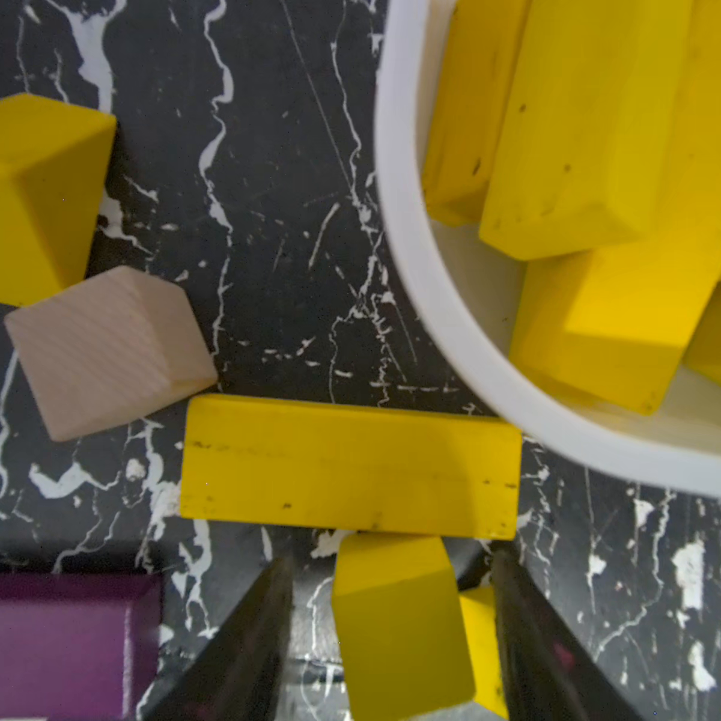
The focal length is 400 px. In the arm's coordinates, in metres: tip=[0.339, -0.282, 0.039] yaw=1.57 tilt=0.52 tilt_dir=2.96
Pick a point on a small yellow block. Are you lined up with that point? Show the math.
Small yellow block: pixel (400, 625)
Where the gripper would land: (396, 579)
Gap right in the image ≈ 0.000 m
Gap up in the image ≈ -0.004 m
Image right, in the arm's axes = (cos(yaw), sin(yaw)) = (cos(1.57), sin(1.57)) = (0.001, 1.000)
Image up, in the arm's axes = (-sin(yaw), cos(yaw)) = (-1.000, 0.001)
Move = gap right × image right + gap up × image up = 0.000 × (0.001, 1.000) + (-0.004) × (-1.000, 0.001) = (0.004, 0.000) m
Target = tip + move = (0.339, -0.282) + (0.004, 0.000) = (0.343, -0.282) m
Distance to move = √(0.004² + 0.000²) = 0.004 m
Lined up (within 0.02 m)? 0.004 < 0.02, so yes
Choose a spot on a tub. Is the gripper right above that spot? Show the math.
Tub: pixel (400, 188)
Where the gripper would land: (396, 579)
Gap right in the image ≈ -0.003 m
Gap up in the image ≈ 0.070 m
Image right, in the arm's axes = (cos(yaw), sin(yaw)) = (cos(1.57), sin(1.57)) = (0.001, 1.000)
Image up, in the arm's axes = (-sin(yaw), cos(yaw)) = (-1.000, 0.001)
Move = gap right × image right + gap up × image up = -0.003 × (0.001, 1.000) + 0.070 × (-1.000, 0.001) = (-0.070, -0.003) m
Target = tip + move = (0.339, -0.282) + (-0.070, -0.003) = (0.269, -0.285) m
Distance to move = √((-0.070)² + (-0.003)²) = 0.070 m
Lined up (within 0.02 m)? 0.070 ≥ 0.02, so no
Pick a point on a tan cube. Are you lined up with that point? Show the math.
Tan cube: pixel (104, 349)
Where the gripper would land: (396, 579)
Gap right in the image ≈ -0.064 m
Gap up in the image ≈ 0.051 m
Image right, in the arm's axes = (cos(yaw), sin(yaw)) = (cos(1.57), sin(1.57)) = (0.001, 1.000)
Image up, in the arm's axes = (-sin(yaw), cos(yaw)) = (-1.000, 0.001)
Move = gap right × image right + gap up × image up = -0.064 × (0.001, 1.000) + 0.051 × (-1.000, 0.001) = (-0.051, -0.064) m
Target = tip + move = (0.339, -0.282) + (-0.051, -0.064) = (0.288, -0.346) m
Distance to move = √((-0.051)² + (-0.064)²) = 0.082 m
Lined up (within 0.02 m)? 0.082 ≥ 0.02, so no
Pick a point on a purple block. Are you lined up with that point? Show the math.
Purple block: pixel (20, 643)
Where the gripper would land: (396, 579)
Gap right in the image ≈ -0.093 m
Gap up in the image ≈ -0.017 m
Image right, in the arm's axes = (cos(yaw), sin(yaw)) = (cos(1.57), sin(1.57)) = (0.001, 1.000)
Image up, in the arm's axes = (-sin(yaw), cos(yaw)) = (-1.000, 0.001)
Move = gap right × image right + gap up × image up = -0.093 × (0.001, 1.000) + (-0.017) × (-1.000, 0.001) = (0.017, -0.093) m
Target = tip + move = (0.339, -0.282) + (0.017, -0.093) = (0.356, -0.375) m
Distance to move = √(0.017² + (-0.093)²) = 0.095 m
Lined up (within 0.02 m)? 0.095 ≥ 0.02, so no
